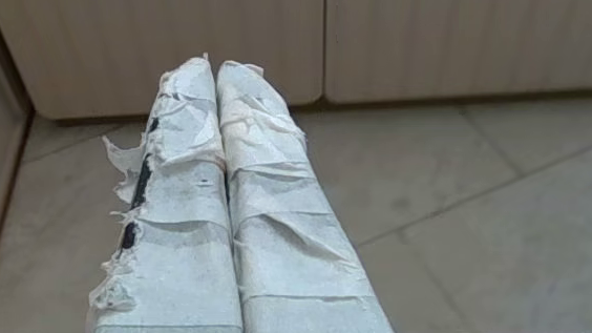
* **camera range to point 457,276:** 867 millimetres
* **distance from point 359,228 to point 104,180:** 362 millimetres
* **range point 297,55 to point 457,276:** 334 millimetres
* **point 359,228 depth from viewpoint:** 911 millimetres
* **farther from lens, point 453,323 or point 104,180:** point 104,180
